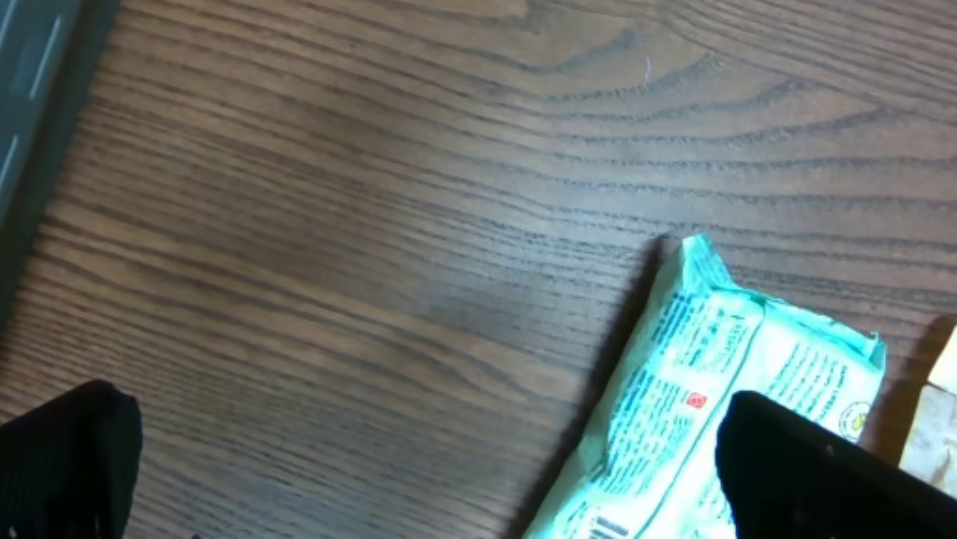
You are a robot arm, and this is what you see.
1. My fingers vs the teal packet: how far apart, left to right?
Right: 0.091 meters
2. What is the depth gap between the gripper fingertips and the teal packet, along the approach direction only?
~0.076 meters
